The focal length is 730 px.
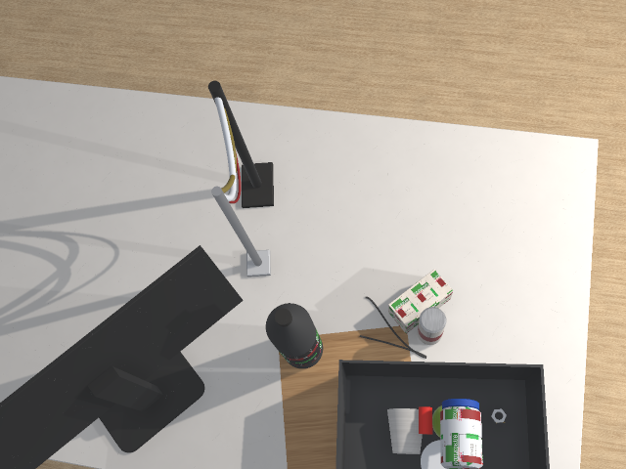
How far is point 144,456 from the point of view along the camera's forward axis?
1.54 meters

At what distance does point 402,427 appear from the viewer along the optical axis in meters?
1.44

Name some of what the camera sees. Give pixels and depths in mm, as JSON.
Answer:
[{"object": "jar", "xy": [461, 434], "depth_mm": 1342}, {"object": "cylinder", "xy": [425, 420], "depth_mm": 1424}, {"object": "cup", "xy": [405, 431], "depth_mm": 1437}]

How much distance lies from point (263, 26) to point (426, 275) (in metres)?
1.61

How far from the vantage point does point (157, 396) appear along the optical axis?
61.14 inches

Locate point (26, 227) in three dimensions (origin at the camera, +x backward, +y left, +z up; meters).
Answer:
(-1.749, 0.684, 0.018)

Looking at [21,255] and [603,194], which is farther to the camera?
[603,194]

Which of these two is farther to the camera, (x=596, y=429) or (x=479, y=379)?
(x=596, y=429)

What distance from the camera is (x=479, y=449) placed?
4.406ft

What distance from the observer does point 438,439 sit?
1493 mm

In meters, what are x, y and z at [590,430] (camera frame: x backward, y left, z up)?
(-2.216, -0.840, -0.594)

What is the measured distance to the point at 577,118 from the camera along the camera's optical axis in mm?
2557

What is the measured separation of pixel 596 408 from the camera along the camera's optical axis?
2.23 m

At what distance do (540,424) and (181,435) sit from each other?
28.76 inches

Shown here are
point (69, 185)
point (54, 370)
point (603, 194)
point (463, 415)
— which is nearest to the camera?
point (54, 370)

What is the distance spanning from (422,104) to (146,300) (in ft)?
5.50

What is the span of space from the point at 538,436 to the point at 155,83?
198.3 centimetres

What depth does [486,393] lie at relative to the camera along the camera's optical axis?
151.3cm
